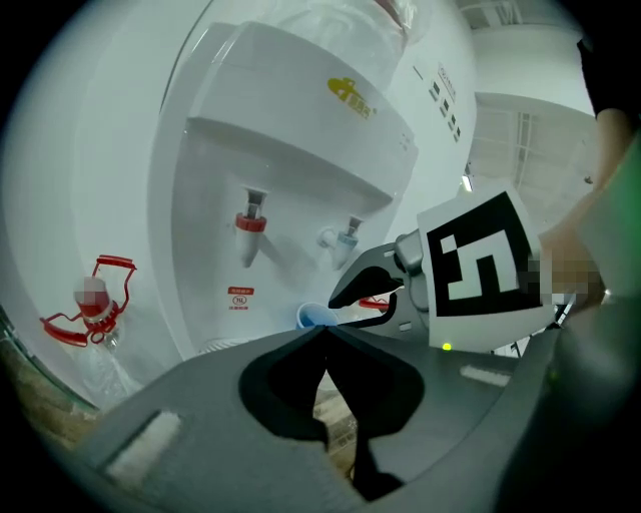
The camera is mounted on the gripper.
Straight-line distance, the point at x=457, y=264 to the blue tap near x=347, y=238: 11.5 centimetres.
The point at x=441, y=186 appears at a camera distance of 71.2 centimetres.
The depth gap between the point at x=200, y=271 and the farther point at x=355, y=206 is 5.2 centimetres.
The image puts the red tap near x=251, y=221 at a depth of 10.6 centimetres.
